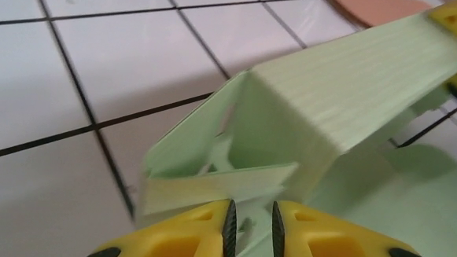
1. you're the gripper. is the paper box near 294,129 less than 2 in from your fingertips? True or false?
True.
